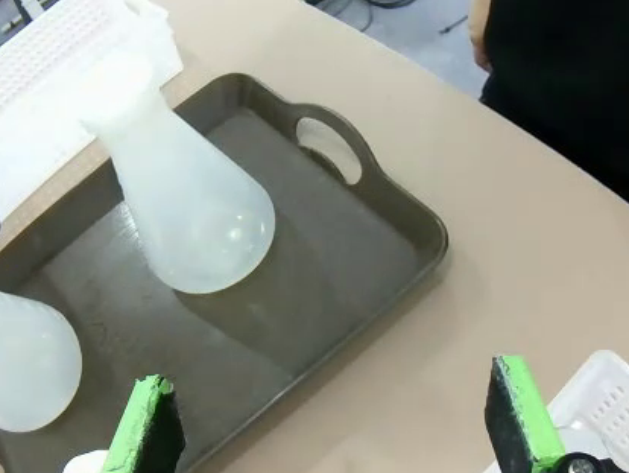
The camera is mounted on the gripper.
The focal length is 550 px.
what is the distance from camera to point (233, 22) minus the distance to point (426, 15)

-129.5 cm

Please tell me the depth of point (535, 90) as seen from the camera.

45.8 cm

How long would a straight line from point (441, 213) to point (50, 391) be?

30.2 cm

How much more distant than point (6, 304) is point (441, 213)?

10.0 cm

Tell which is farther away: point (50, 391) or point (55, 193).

point (55, 193)

